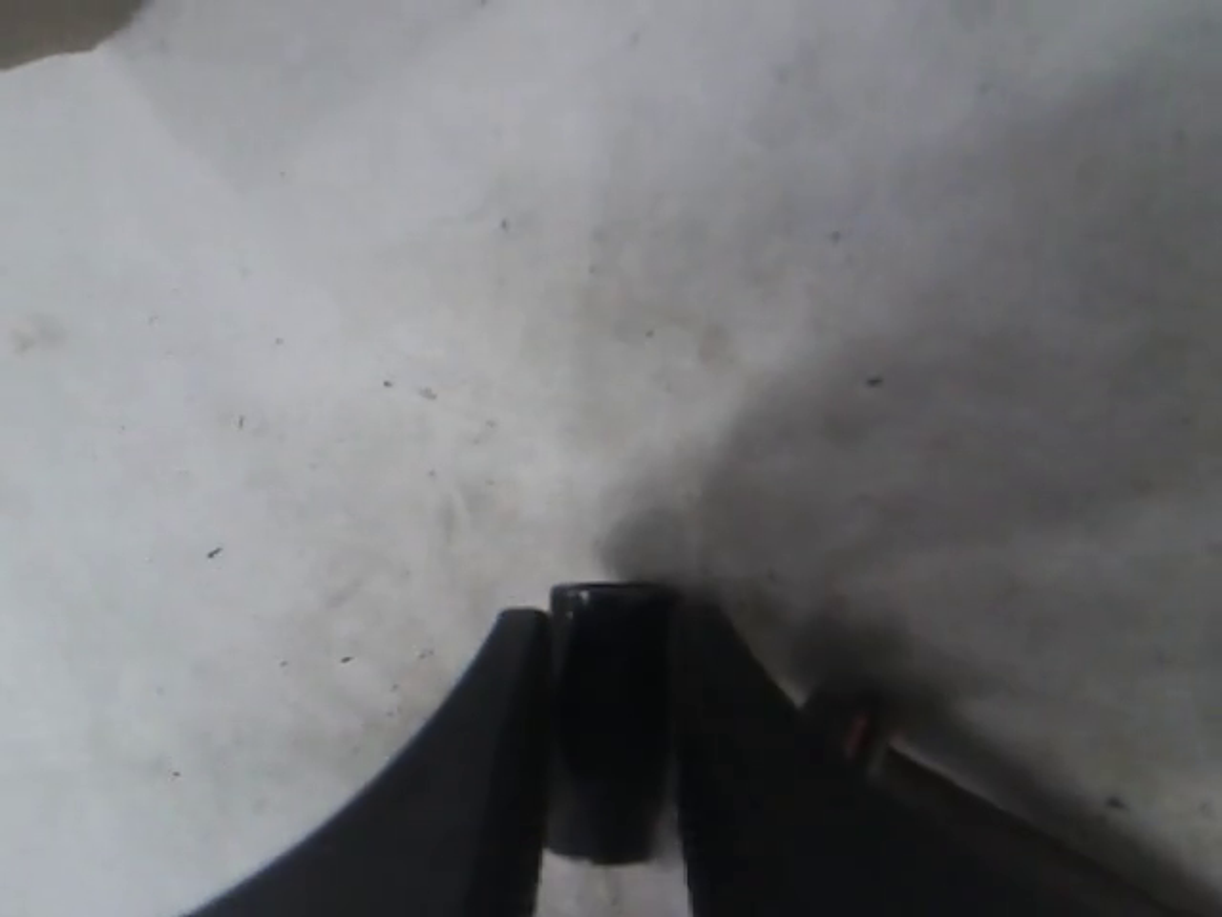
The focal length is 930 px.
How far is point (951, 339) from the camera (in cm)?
9.8
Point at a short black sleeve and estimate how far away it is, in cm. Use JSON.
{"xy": [611, 734], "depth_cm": 11.1}
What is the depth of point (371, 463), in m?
0.15
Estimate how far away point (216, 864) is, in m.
0.26
